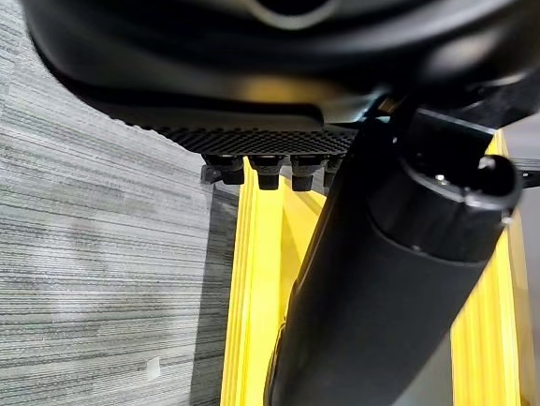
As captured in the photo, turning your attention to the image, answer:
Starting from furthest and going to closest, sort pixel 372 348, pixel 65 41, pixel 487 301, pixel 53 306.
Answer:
pixel 53 306 > pixel 487 301 > pixel 372 348 > pixel 65 41

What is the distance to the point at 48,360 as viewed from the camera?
49.4cm

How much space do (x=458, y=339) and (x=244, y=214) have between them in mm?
415

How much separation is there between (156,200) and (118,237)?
0.372 ft

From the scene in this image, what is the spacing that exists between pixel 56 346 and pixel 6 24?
0.59m

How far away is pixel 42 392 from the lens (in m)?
0.48

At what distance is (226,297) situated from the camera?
2.408 ft

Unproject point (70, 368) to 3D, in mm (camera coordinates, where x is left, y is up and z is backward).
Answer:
(347, -290, -511)

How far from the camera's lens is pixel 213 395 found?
665mm

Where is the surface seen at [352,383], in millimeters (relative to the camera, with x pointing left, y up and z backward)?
(-23, -51, -78)

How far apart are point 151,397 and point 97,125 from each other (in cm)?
56.5

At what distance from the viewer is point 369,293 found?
2.49 inches

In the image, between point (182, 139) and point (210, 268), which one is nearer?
point (182, 139)

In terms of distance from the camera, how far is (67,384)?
50.3cm

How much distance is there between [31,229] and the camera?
517mm

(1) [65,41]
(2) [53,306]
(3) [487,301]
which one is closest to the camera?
(1) [65,41]

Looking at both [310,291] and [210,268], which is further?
[210,268]

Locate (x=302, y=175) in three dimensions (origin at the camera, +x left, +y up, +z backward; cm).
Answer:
(-1.8, 1.5, -15.9)

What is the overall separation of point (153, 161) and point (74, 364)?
419mm

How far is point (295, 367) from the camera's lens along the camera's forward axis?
8.3cm

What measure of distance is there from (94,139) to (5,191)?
0.573ft

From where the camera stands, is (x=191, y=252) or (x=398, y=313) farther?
(x=191, y=252)

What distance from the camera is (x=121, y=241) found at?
0.60 metres
